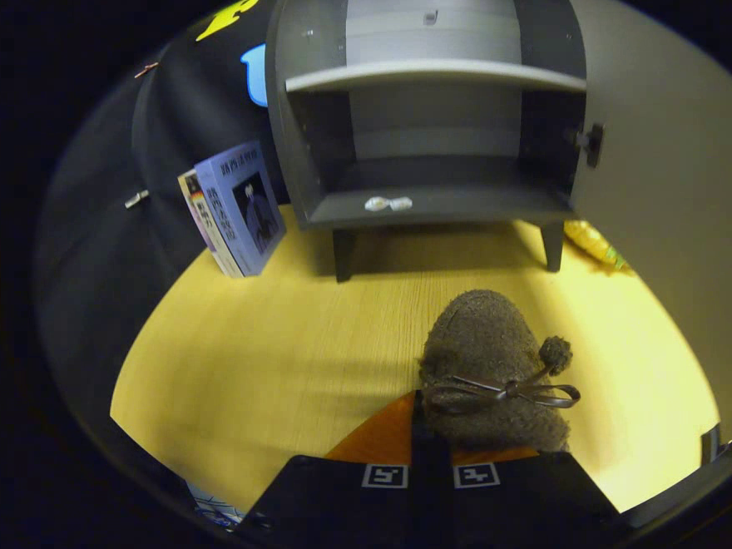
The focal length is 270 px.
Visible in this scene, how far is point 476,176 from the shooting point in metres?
0.350

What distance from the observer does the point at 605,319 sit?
9.25 inches

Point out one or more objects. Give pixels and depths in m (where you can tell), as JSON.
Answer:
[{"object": "yellow wooden table", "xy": [268, 362], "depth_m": 0.299}, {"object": "yellow packet", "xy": [597, 245], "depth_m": 0.292}, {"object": "dark grey shoe cabinet", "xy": [427, 75]}, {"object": "fuzzy brown shoe", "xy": [490, 347]}]

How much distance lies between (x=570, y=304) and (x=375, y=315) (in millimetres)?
249

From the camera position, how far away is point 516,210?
10.03 inches

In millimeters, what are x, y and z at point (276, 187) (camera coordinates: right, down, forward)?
(-238, -247, 637)

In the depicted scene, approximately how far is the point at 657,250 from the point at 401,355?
0.270 metres

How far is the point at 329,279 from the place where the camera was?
40.0cm

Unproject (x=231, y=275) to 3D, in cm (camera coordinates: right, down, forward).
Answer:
(-24.9, 0.1, 45.7)

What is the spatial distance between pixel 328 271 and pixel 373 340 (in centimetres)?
16.1

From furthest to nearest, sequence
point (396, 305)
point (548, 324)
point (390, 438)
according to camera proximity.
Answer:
point (396, 305) > point (548, 324) > point (390, 438)

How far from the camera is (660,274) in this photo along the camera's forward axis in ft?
0.374

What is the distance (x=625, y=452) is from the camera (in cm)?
10.6

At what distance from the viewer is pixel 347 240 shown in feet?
1.169

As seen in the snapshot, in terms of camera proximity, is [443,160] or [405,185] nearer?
[405,185]

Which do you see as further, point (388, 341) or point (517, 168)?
point (517, 168)

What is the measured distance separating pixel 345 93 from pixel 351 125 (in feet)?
0.262

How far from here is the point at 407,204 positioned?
0.295 meters
